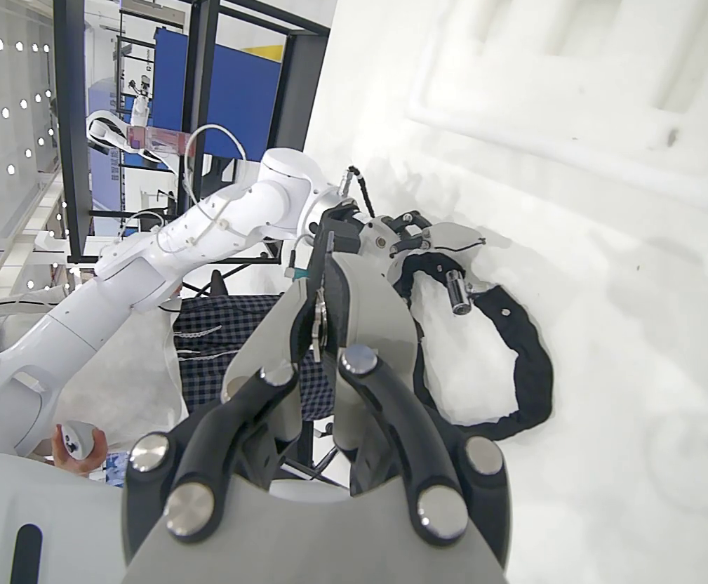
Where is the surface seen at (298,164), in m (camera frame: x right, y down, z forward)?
(-0.069, -0.157, 0.395)

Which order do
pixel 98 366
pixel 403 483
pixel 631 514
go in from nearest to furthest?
1. pixel 403 483
2. pixel 631 514
3. pixel 98 366

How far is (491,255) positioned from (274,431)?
328 mm

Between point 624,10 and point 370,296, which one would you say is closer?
point 370,296

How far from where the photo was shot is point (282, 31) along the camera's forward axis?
1.058m

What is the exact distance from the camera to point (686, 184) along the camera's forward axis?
0.196 meters

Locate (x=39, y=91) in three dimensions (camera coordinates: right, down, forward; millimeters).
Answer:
(-4800, -3051, 4357)

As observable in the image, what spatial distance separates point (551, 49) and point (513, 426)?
33.3cm

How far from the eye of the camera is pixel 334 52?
1.852 feet

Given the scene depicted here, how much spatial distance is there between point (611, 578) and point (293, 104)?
1319 millimetres

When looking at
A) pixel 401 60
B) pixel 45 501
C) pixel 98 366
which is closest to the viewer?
pixel 45 501

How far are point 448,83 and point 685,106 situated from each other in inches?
8.03

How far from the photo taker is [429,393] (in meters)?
0.429

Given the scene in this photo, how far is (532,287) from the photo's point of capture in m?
0.323

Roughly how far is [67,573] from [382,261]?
0.412 metres

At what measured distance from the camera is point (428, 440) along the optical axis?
69mm

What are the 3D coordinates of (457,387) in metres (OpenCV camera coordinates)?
(0.120, 0.109, 0.400)

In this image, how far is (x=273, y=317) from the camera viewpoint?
4.22 inches

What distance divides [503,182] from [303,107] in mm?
945

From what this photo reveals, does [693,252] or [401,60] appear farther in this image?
[401,60]

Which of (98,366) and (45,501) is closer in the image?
(45,501)

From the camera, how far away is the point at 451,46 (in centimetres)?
33.1

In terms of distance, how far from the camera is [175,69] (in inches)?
60.87
